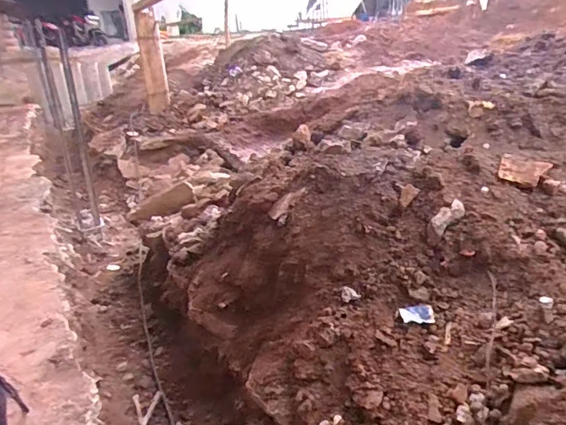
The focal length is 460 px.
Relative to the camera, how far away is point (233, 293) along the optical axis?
113.2 centimetres

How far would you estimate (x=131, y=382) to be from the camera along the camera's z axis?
1338 millimetres

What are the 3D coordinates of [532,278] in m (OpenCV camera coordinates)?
(0.431, 0.114, 0.796)

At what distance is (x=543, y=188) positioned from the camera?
885 millimetres

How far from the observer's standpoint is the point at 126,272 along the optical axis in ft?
6.58

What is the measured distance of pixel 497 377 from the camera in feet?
2.39

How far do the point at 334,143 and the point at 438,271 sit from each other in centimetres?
38.4

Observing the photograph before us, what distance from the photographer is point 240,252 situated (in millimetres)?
1124

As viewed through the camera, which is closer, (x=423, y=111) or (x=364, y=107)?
(x=423, y=111)

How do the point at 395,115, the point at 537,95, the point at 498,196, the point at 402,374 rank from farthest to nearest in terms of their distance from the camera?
the point at 395,115, the point at 537,95, the point at 498,196, the point at 402,374

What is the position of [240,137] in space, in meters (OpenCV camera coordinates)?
(-0.258, -0.452, 2.779)

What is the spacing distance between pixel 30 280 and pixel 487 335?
1.24 meters

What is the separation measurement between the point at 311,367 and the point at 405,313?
199 mm

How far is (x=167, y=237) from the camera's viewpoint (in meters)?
1.55

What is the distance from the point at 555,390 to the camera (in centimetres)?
67.4

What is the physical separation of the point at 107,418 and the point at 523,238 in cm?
99.9

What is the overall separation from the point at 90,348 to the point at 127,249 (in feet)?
2.84

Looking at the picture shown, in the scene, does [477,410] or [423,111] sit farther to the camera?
[423,111]

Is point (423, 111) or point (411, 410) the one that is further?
point (423, 111)

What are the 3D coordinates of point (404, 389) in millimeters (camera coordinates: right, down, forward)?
(203, 295, 771)

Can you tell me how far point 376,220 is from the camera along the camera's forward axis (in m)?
0.94

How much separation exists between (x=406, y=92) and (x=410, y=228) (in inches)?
16.64

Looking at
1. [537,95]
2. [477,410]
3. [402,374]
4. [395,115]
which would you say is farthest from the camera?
[395,115]
